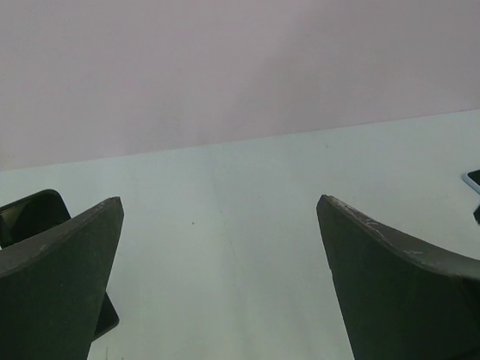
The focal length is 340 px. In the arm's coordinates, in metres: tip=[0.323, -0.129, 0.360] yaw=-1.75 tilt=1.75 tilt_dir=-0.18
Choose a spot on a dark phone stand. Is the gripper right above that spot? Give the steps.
Dark phone stand: at (41, 211)
Spot straight below the gripper: below the image
Error right in the image ~ -0.212 m
Error up in the image ~ 0.148 m
Image right, in the arm's axes = (cos(yaw), sin(yaw)) = (cos(-1.75), sin(-1.75)) = (-0.178, -0.984)
Image up, in the arm's axes = (-sin(yaw), cos(yaw)) = (0.984, -0.178)
Move = error right * image right + error up * image up = -0.212 * (-0.178, -0.984) + 0.148 * (0.984, -0.178) = (0.183, 0.182) m
Target = tip + move = (0.323, -0.129) + (0.183, 0.182) = (0.506, 0.053) m
Length of the move = sqrt(0.183**2 + 0.182**2) = 0.258 m
Lined up (within 0.02 m)? 0.258 >= 0.02, so no
